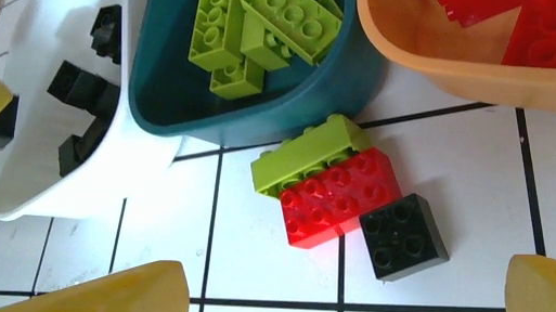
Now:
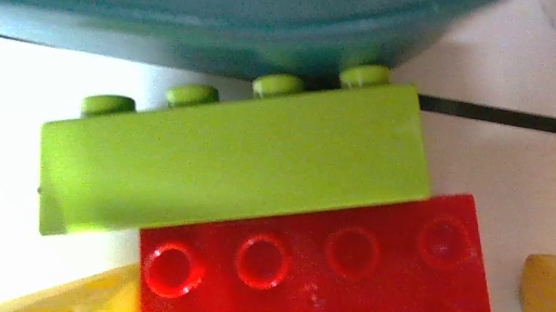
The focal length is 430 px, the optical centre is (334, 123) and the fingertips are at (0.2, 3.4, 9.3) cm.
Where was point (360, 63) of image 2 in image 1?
[331, 113]
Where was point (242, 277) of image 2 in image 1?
[306, 194]
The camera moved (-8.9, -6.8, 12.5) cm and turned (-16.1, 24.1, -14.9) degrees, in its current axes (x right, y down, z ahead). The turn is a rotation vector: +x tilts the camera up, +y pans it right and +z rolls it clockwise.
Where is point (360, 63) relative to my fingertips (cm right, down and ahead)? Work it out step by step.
Same point in image 1: (331, 113)
Lens distortion: small
With the camera's turn undone = (331, 113) rotated by (16.1, -24.1, 14.9) degrees = (155, -47)
Parallax in x = 155 − 360 = -205 px
Pixels from centre = 155 − 334 = -179 px
Depth = (focal length × move right − pixels from centre × move ahead) ÷ parallax = (430 × (-8.9) − (-179) × 12.5) ÷ (-205) = (-3827 − (-2237.5)) ÷ (-205) = -1589.5 ÷ (-205) = 7.8 cm
Right of the camera = (x − centre x) × depth ÷ focal length = (360 − 334) × 7.8 ÷ 430 = 0.5 cm
Down from the camera = (y − centre y) × depth ÷ focal length = (63 − 123) × 7.8 ÷ 430 = -1.1 cm
Offset = (right, down, depth) − fingertips = (0.5, -1.1, 7.8) − (0.2, 3.4, 9.3) = (0.3, -4.5, -1.5) cm
Would the fingertips close on that exact spot? no
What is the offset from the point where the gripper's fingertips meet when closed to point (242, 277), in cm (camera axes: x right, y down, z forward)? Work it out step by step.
Same point in image 1: (306, 194)
Lens distortion: small
With the camera's turn undone = (306, 194) rotated by (16.1, -24.1, 14.9) degrees = (105, 36)
Parallax in y = 36 − 277 = -241 px
Pixels from centre = 36 − 123 = -87 px
Depth = (focal length × move down − pixels from centre × move ahead) ÷ parallax = (430 × (-6.8) − (-87) × 12.5) ÷ (-241) = (-2924 − (-1087.5)) ÷ (-241) = -1836.5 ÷ (-241) = 7.6 cm
Right of the camera = (x − centre x) × depth ÷ focal length = (242 − 334) × 7.6 ÷ 430 = -1.6 cm
Down from the camera = (y − centre y) × depth ÷ focal length = (277 − 123) × 7.6 ÷ 430 = 2.7 cm
Offset = (right, down, depth) − fingertips = (-1.6, 2.7, 7.6) − (0.2, 3.4, 9.3) = (-1.8, -0.7, -1.7) cm
Would the fingertips close on that exact spot? maybe
